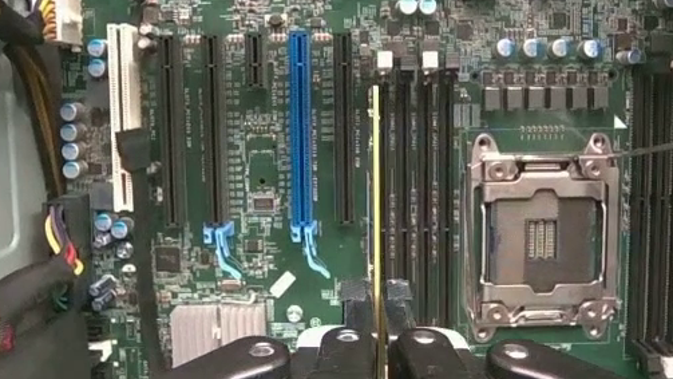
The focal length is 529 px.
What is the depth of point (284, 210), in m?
0.259
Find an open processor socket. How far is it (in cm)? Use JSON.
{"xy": [542, 233], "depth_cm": 25.9}
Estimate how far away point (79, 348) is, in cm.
23.1
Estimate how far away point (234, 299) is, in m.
0.262
